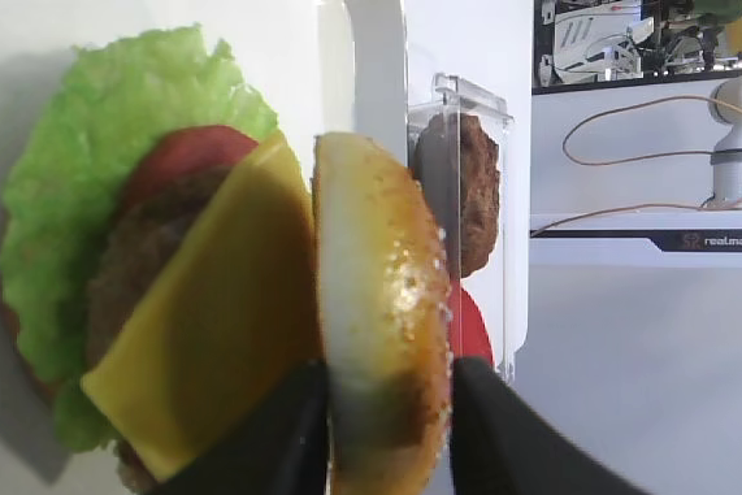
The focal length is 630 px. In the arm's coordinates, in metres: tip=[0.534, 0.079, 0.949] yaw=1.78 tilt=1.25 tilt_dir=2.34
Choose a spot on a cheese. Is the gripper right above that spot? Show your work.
Cheese: pixel (216, 313)
Spot straight below the gripper: (108, 423)
Offset right in the picture ≈ -0.004 m
Offset up in the picture ≈ 0.023 m
Picture right, in the arm's axes = (cos(yaw), sin(yaw)) = (cos(1.78), sin(1.78)) = (-0.208, 0.978)
Picture up, in the arm's axes = (-sin(yaw), cos(yaw)) = (-0.978, -0.208)
Move = offset right * picture right + offset up * picture up = -0.004 * (-0.208, 0.978) + 0.023 * (-0.978, -0.208) = (-0.022, -0.009) m
Goal = tip + move = (0.534, 0.079) + (-0.022, -0.009) = (0.512, 0.070) m
Distance to move = sqrt((-0.022)^2 + (-0.009)^2) = 0.024 m
Lined up (within 0.02 m)? 0.024 >= 0.02, so no
